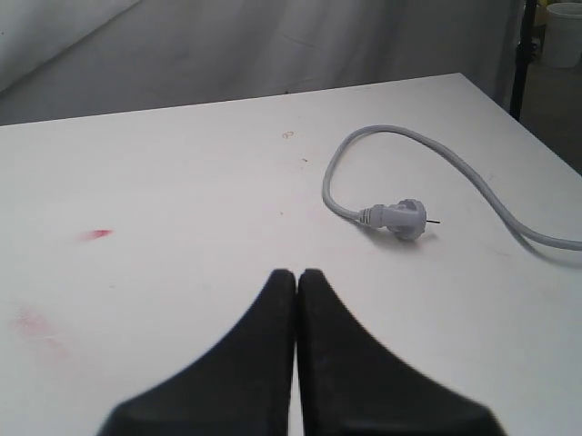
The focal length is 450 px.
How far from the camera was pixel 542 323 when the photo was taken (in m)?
0.31

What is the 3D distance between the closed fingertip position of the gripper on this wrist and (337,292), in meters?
0.23

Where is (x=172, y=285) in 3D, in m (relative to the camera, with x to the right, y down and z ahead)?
(-0.097, 0.070, 0.368)

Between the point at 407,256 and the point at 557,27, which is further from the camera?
the point at 557,27

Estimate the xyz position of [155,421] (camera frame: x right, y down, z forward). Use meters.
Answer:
(-0.015, 0.025, 0.051)

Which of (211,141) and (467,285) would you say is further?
(211,141)

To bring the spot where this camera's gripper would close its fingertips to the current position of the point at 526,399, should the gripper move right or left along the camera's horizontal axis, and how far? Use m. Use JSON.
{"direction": "right", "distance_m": 0.139}

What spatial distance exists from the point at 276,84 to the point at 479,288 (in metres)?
0.72

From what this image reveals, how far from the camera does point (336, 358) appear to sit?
0.07 meters

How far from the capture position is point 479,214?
1.349ft

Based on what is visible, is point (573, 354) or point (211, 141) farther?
point (211, 141)

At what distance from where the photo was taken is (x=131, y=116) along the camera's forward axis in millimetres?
648

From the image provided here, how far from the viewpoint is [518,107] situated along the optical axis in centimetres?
102.6

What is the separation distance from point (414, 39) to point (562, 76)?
163.0 cm

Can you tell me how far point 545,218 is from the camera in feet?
1.31

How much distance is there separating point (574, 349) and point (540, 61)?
2.39 metres

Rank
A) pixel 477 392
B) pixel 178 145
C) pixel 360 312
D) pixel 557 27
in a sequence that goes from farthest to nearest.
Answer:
pixel 557 27 → pixel 178 145 → pixel 360 312 → pixel 477 392

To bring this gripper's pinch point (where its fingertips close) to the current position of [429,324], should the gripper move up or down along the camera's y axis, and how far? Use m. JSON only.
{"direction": "down", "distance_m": 0.055}

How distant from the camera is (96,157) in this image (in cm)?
55.6

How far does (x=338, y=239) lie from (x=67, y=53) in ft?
2.41

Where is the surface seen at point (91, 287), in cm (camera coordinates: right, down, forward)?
(-16.5, 7.3, 37.4)

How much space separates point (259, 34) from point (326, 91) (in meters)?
0.31

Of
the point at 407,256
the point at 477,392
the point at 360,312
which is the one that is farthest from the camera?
the point at 407,256

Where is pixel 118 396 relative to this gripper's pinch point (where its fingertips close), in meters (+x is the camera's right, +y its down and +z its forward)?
(-0.112, 0.093, 0.172)

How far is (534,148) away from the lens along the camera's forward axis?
49.4 centimetres

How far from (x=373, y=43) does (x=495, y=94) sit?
1.077ft

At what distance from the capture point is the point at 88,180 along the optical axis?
0.51m
